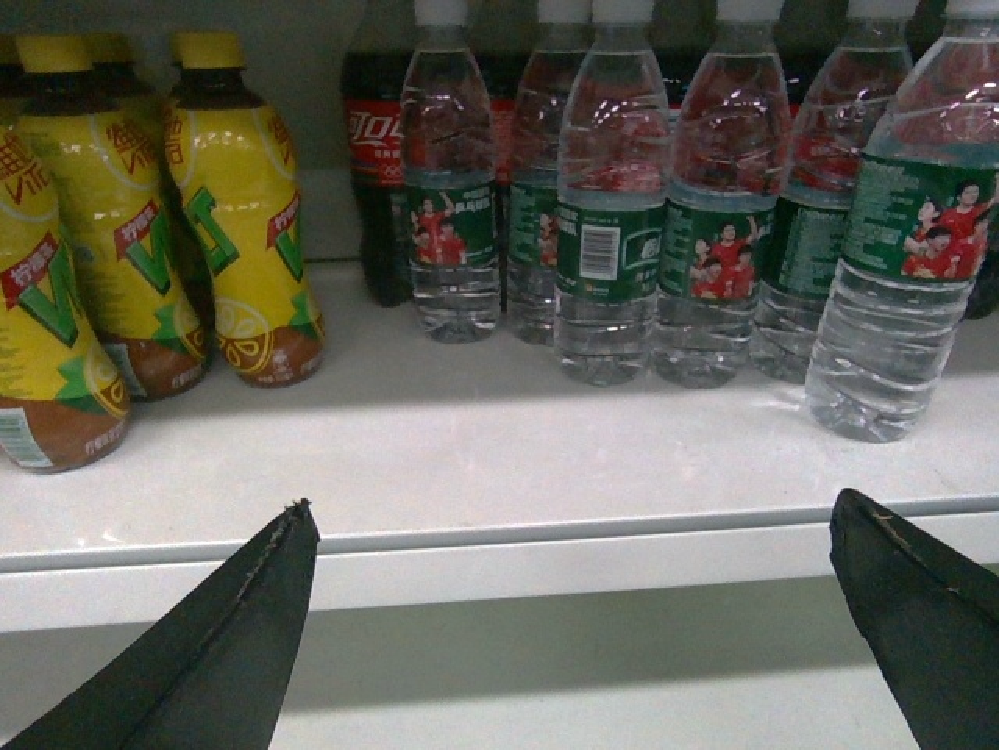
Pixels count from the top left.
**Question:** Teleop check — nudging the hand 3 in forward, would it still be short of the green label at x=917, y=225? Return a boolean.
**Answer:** True

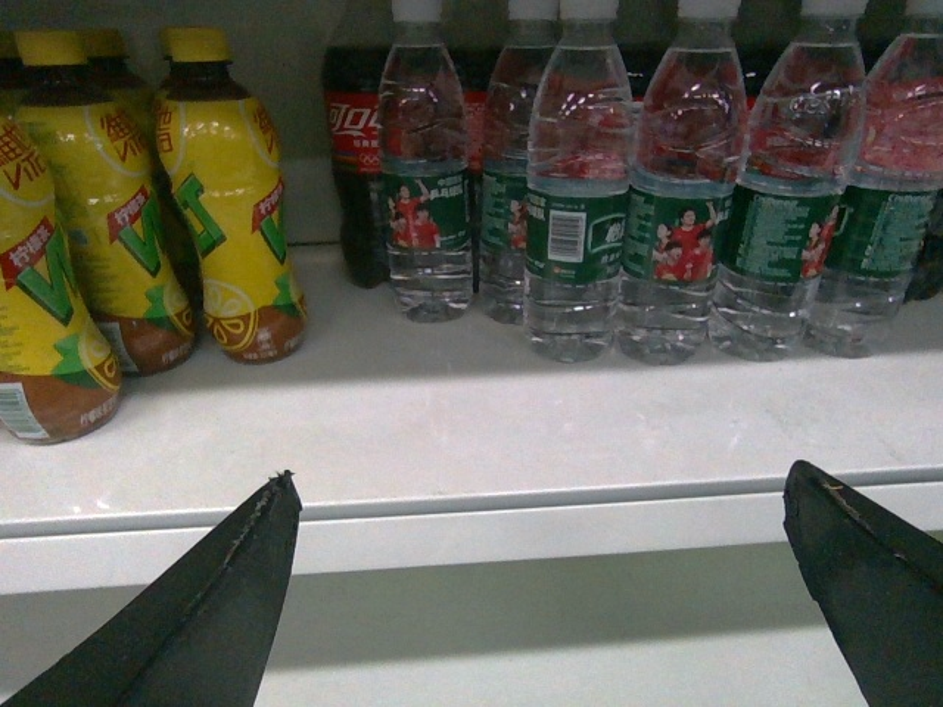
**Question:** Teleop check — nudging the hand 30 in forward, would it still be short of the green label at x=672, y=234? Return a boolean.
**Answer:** False

